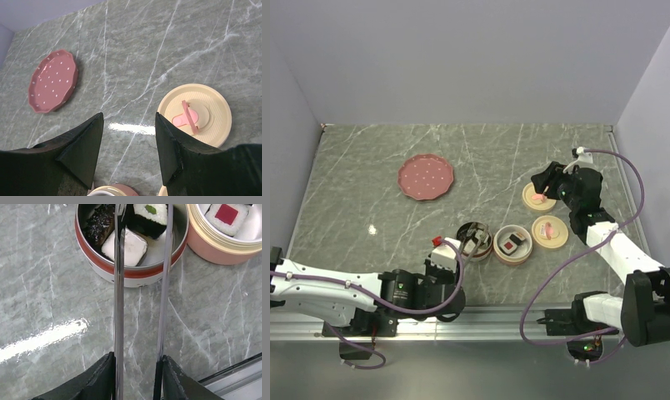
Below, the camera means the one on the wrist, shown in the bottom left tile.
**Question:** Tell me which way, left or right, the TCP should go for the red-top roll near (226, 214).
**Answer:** right

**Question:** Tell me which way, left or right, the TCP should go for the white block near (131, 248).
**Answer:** left

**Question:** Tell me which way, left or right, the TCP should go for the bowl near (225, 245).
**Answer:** right

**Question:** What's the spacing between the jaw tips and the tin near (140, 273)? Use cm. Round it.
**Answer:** 11

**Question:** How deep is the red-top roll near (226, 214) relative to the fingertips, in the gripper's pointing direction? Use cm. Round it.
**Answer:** 18

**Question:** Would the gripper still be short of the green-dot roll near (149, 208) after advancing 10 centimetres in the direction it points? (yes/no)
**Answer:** yes

